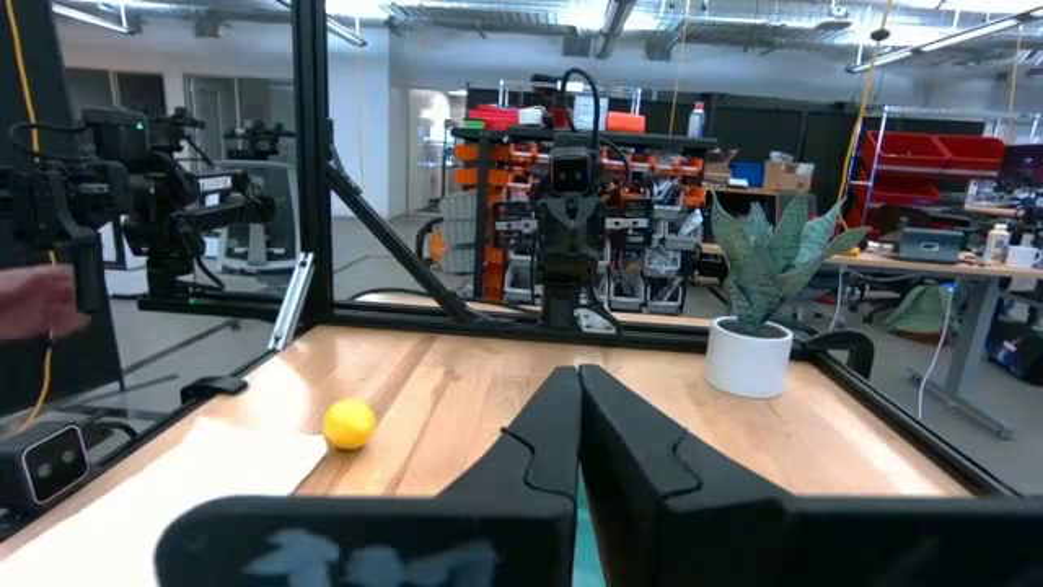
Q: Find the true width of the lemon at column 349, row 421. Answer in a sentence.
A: The lemon at column 349, row 421 has a width of 43 mm.
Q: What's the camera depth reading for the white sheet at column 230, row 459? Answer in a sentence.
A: The white sheet at column 230, row 459 has a depth from the camera of 417 mm.
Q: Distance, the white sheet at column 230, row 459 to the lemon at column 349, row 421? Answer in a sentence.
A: The lemon at column 349, row 421 lies at a distance from the white sheet at column 230, row 459 of about 94 mm.
